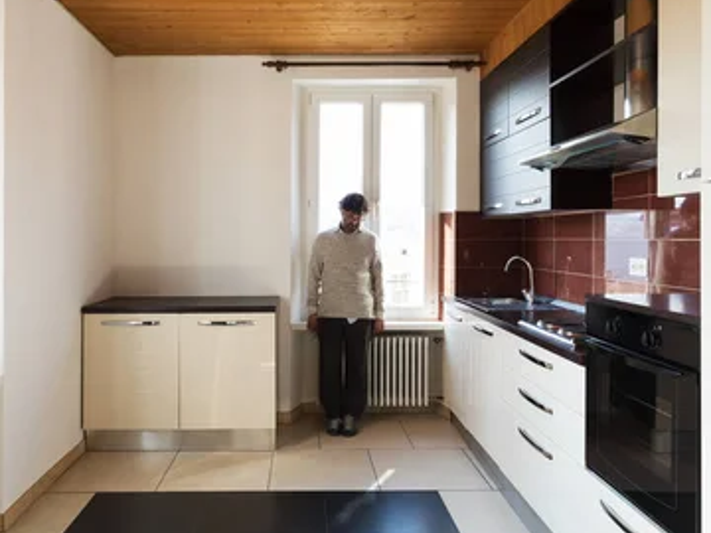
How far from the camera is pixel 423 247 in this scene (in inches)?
162

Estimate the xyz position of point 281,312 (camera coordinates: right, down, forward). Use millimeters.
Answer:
(-500, 301, 3664)

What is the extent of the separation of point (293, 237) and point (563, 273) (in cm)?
171

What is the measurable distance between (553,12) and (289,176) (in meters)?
1.82

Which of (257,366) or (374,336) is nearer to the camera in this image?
(257,366)

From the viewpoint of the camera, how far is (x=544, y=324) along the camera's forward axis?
96.9 inches

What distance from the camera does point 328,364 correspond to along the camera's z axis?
11.7 ft

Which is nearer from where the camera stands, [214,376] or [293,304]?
[214,376]

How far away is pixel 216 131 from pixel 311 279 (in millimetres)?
1197

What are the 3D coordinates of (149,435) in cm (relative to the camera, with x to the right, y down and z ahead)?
(-124, 100, 326)

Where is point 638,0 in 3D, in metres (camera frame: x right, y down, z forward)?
(1.03, -0.98, 2.09)

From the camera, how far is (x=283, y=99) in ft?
12.0

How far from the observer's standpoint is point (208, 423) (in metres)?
3.24

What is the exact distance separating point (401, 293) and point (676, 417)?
2619 mm

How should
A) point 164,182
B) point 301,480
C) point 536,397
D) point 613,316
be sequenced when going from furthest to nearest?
point 164,182
point 301,480
point 536,397
point 613,316

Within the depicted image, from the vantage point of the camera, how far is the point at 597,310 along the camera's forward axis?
1.93 meters

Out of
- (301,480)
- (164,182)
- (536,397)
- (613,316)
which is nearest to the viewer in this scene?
(613,316)

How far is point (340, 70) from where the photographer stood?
3.68m

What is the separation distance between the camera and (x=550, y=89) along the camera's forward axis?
268 cm

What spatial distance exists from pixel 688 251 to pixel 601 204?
1.98 feet

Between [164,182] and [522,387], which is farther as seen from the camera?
[164,182]

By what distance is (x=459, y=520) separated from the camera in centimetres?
256

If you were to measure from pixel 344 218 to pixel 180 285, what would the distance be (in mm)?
1213
